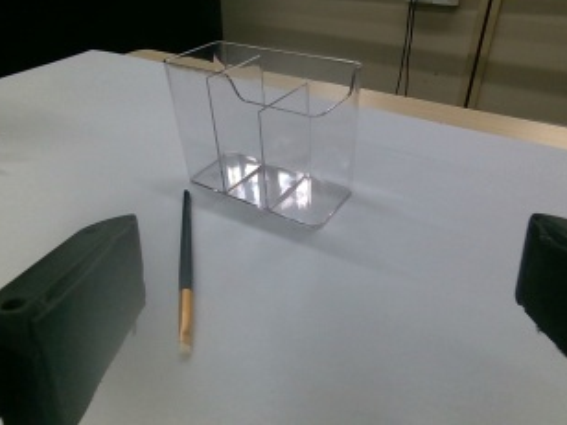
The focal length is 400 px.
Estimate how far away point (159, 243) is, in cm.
27.5
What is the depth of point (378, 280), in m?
0.242
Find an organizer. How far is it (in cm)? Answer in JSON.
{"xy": [262, 151], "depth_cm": 26.7}
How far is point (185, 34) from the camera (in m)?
1.401
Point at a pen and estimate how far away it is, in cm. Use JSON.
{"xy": [185, 251], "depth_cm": 26.1}
